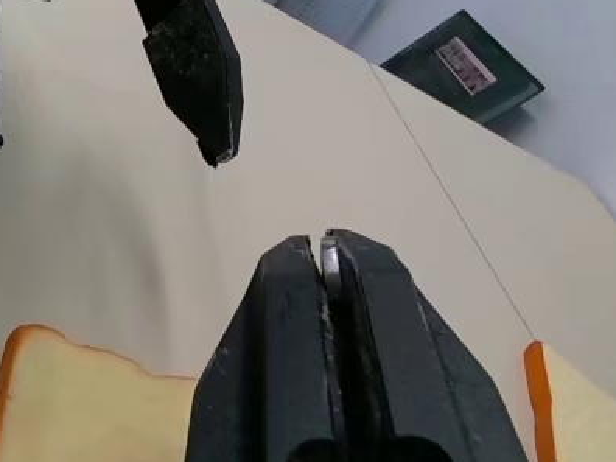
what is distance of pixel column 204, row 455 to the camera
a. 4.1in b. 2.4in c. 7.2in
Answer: b.
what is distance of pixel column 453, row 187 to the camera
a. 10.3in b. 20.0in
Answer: b.
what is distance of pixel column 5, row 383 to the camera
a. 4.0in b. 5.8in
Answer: b.
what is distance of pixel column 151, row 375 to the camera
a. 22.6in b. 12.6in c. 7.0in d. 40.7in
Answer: c.
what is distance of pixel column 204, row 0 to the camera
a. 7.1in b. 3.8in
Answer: a.
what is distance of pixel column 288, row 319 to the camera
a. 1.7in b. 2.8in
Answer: b.
